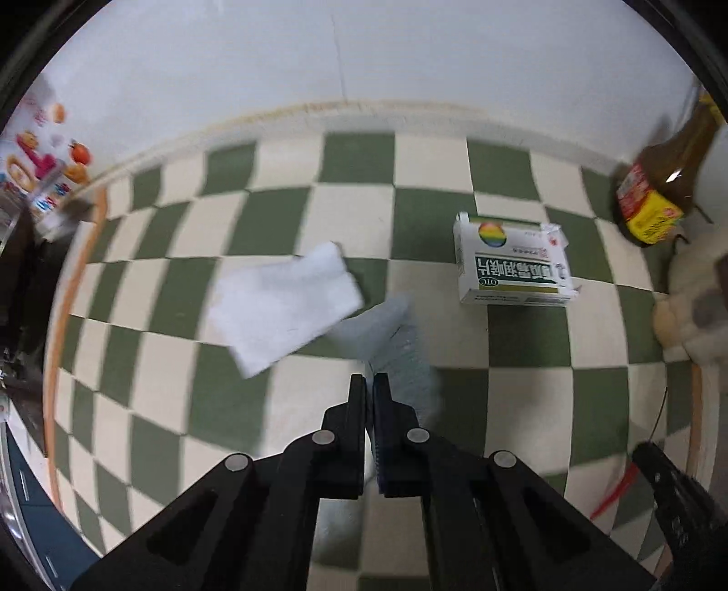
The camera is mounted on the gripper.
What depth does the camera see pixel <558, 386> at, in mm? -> 195 millimeters
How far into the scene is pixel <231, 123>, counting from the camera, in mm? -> 286 millimeters
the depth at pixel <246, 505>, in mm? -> 51 millimeters
